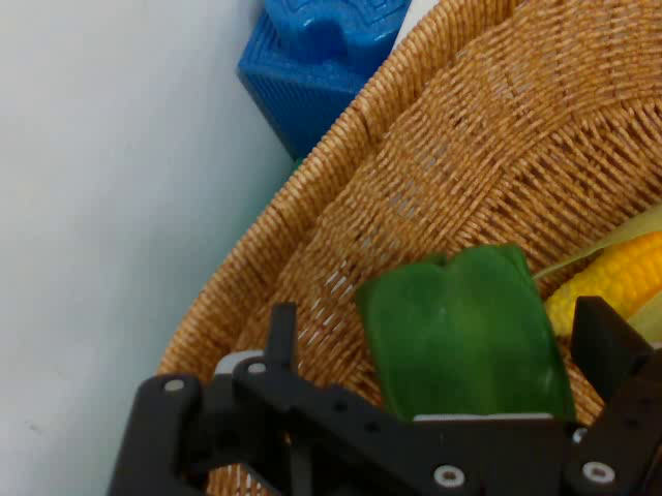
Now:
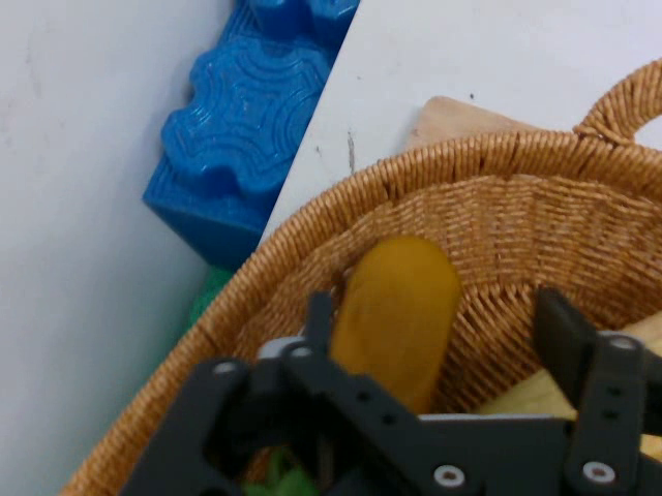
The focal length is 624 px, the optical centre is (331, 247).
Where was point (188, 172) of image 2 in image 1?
[290, 27]
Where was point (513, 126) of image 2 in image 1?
out of view
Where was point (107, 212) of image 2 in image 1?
[204, 77]
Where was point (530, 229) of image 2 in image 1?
out of view
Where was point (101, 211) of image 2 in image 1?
[200, 75]
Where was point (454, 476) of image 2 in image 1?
on the gripper
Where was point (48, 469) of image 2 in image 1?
[147, 341]
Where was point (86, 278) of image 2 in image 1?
[184, 146]
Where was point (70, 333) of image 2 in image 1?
[170, 203]
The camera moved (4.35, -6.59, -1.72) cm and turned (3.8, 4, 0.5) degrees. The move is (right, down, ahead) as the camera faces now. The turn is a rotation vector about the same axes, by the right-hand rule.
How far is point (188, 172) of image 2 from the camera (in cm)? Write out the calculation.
In image 1: (290, 27)
Lens distortion: small
With the camera's turn undone = (290, 27) rotated by (-3.8, -4, -0.5) degrees = (246, 72)
Shift in y = 72 - 172 = -100 px
Pixels from centre = 72 - 247 = -175 px
Depth = (focal length * move down - pixels from centre * move ahead) / shift = (624 * (-6.59) - (-175) * (-1.72)) / (-100) = (-4112.16 - 301) / (-100) = -4413.16 / (-100) = 44.1 cm
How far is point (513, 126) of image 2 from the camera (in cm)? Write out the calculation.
In image 1: out of view, so can't triangulate
Depth ≈ 34.0 cm
